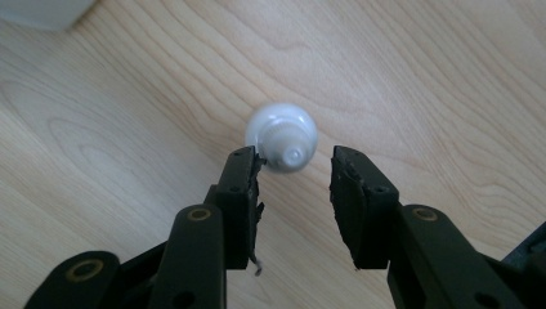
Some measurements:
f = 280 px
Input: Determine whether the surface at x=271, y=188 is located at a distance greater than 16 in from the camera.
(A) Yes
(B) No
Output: (B)
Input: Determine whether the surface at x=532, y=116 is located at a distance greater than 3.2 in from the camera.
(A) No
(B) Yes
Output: (B)
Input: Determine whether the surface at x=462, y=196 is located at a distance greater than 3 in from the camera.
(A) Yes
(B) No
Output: (A)
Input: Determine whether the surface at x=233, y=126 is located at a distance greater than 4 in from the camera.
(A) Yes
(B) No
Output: (A)
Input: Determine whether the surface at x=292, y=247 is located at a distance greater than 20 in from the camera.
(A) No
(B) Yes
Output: (A)
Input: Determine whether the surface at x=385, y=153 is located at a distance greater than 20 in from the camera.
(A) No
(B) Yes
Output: (A)
